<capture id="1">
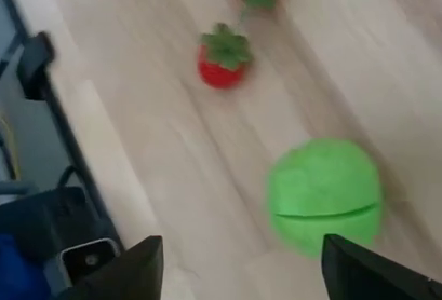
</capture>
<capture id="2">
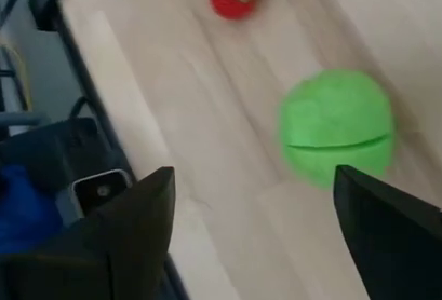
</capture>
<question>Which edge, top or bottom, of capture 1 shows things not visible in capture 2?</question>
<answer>top</answer>
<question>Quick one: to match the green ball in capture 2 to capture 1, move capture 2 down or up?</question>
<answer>down</answer>
